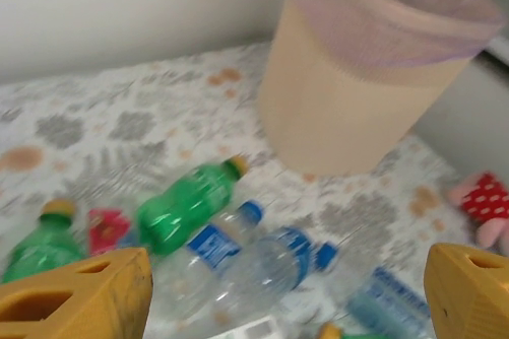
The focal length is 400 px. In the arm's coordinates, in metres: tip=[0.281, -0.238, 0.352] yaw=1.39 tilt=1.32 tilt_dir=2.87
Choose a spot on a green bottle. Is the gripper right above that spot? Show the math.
Green bottle: pixel (178, 206)
Spot straight below the gripper: below the image
Error right in the image ~ -0.027 m
Error up in the image ~ 0.220 m
Image right, in the arm's axes = (cos(yaw), sin(yaw)) = (cos(1.39), sin(1.39)) = (0.180, 0.984)
Image up, in the arm's axes = (-sin(yaw), cos(yaw)) = (-0.984, 0.180)
Move = error right * image right + error up * image up = -0.027 * (0.180, 0.984) + 0.220 * (-0.984, 0.180) = (-0.221, 0.013) m
New position = tip + move = (0.281, -0.238) + (-0.221, 0.013) = (0.060, -0.225) m
Length of the move = sqrt((-0.221)**2 + 0.013**2) = 0.221 m
Lined up (within 0.02 m)? 0.221 >= 0.02, so no
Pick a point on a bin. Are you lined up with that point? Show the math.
Bin: pixel (366, 76)
Spot straight below the gripper: below the image
Error right in the image ~ 0.149 m
Error up in the image ~ 0.341 m
Image right, in the arm's axes = (cos(yaw), sin(yaw)) = (cos(1.39), sin(1.39)) = (0.180, 0.984)
Image up, in the arm's axes = (-sin(yaw), cos(yaw)) = (-0.984, 0.180)
Move = error right * image right + error up * image up = 0.149 * (0.180, 0.984) + 0.341 * (-0.984, 0.180) = (-0.309, 0.208) m
New position = tip + move = (0.281, -0.238) + (-0.309, 0.208) = (-0.028, -0.030) m
Length of the move = sqrt((-0.309)**2 + 0.208**2) = 0.372 m
Lined up (within 0.02 m)? 0.372 >= 0.02, so no
